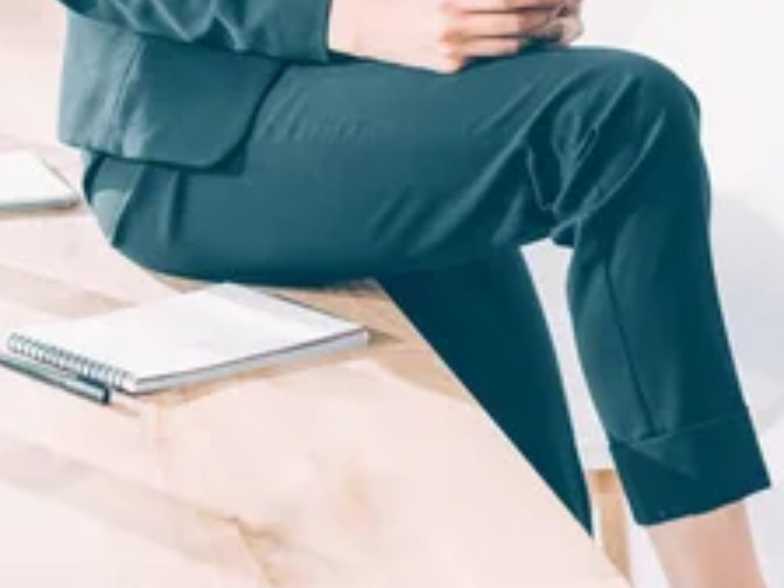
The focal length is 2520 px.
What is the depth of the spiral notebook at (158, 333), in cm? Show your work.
Endpoints: (0, 354), (369, 331)
Actual size ≈ 24.1 cm
Size in pixels = √((369 − 0)² + (354 − 331)²) = 370 px
Distance from the camera = focal length × actual size / size in pixels = 2520 × 24.1 / 370 = 164.1 cm
